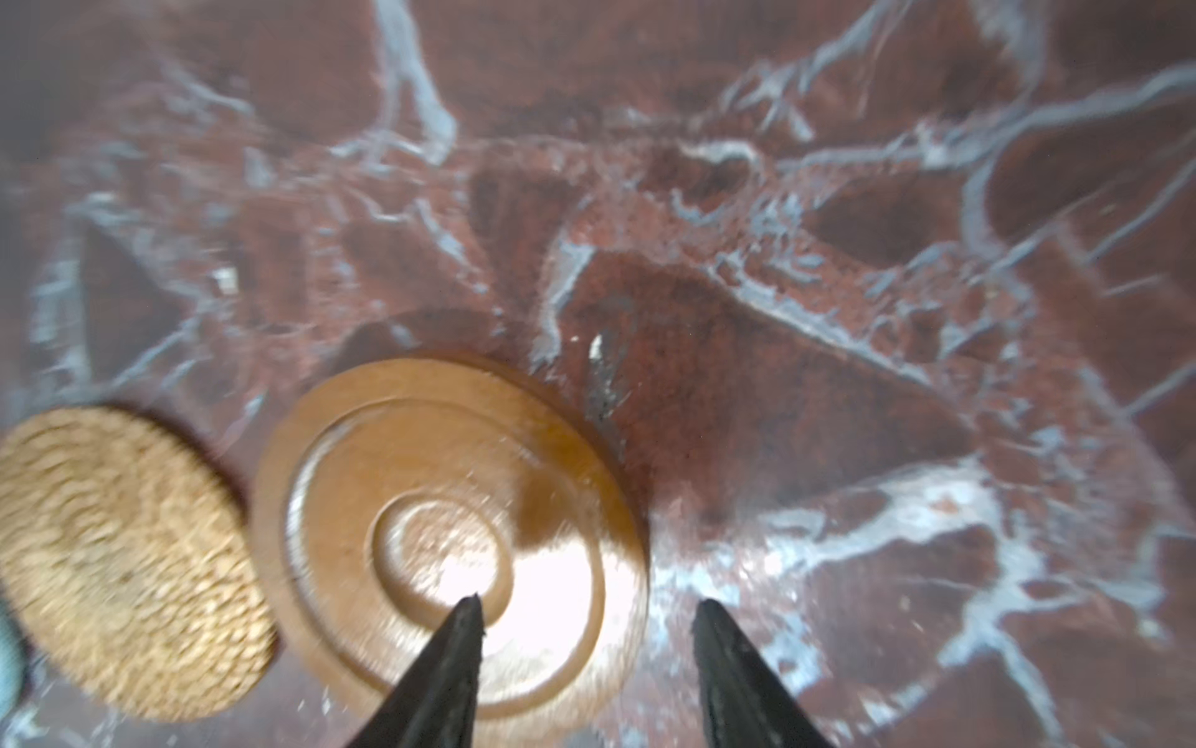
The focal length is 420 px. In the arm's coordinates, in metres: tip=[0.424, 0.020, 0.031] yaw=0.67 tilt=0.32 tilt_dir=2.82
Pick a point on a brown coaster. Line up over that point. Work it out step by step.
Brown coaster: at (433, 489)
Where the gripper would land: (584, 585)
Error right in the picture ≈ -0.040 m
Error up in the picture ≈ 0.020 m
Picture right, in the arm's axes = (cos(yaw), sin(yaw)) = (cos(0.67), sin(0.67)) = (0.784, 0.621)
Picture up, in the arm's axes = (-sin(yaw), cos(yaw)) = (-0.621, 0.784)
Move = error right × picture right + error up × picture up = -0.040 × (0.784, 0.621) + 0.020 × (-0.621, 0.784) = (-0.044, -0.009) m
Goal = tip + move = (0.424, 0.020) + (-0.044, -0.009) = (0.380, 0.011) m
Length of the move = √((-0.044)² + (-0.009)²) = 0.045 m
Lined up before moving (within 0.02 m)? 0.045 ≥ 0.02, so no
